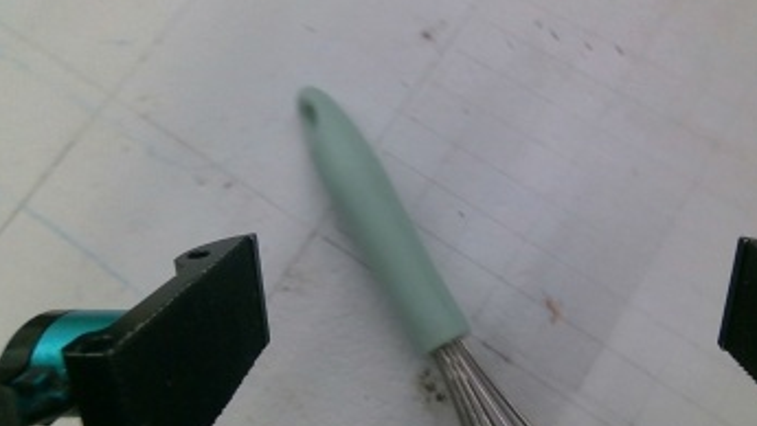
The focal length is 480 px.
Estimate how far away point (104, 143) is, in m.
0.223
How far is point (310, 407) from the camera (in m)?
0.189
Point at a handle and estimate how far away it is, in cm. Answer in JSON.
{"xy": [354, 174], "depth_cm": 20.2}
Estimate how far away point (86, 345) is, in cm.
5.8
